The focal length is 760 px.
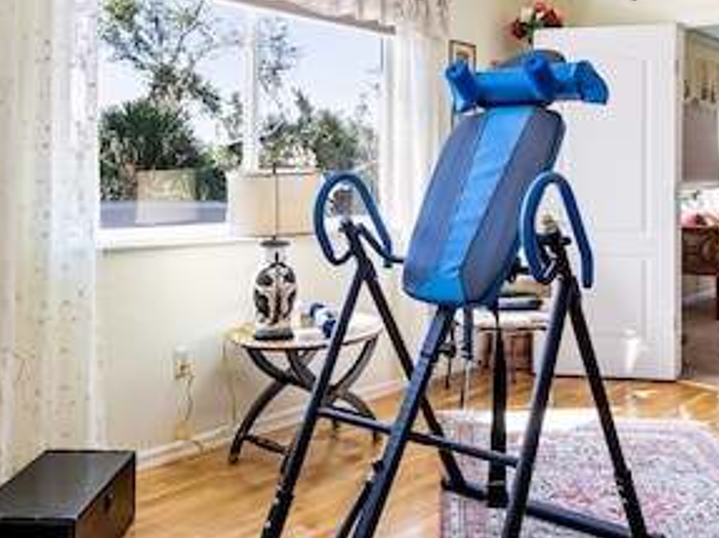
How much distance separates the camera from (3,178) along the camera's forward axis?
103 inches

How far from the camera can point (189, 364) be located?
3305mm

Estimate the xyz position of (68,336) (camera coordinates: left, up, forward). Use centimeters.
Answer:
(106, -24, 282)

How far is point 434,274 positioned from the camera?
2036 millimetres

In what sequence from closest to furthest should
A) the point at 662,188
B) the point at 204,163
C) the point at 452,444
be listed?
the point at 452,444, the point at 204,163, the point at 662,188

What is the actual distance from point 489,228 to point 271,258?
1.42 m

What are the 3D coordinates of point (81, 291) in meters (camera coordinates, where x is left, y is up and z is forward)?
(1.02, -0.08, 2.82)

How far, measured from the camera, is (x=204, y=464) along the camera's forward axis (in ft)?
10.6

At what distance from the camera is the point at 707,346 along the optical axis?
544cm

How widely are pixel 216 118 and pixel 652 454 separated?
7.92ft

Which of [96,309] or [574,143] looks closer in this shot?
[96,309]

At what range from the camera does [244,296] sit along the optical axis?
3.50 m

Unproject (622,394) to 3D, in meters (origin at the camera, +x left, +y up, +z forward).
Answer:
(-1.46, -0.68, 4.23)

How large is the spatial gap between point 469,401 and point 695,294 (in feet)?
13.6

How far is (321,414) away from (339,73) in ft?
7.45

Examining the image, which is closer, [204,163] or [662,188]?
[204,163]

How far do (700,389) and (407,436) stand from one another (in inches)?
118

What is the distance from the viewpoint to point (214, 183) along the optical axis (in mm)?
3478

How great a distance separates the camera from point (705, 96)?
22.9ft

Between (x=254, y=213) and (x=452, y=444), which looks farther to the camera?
(x=254, y=213)

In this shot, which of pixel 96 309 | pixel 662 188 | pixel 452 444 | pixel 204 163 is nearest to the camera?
pixel 452 444

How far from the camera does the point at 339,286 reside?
3.94m

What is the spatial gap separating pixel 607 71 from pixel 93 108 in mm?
2970
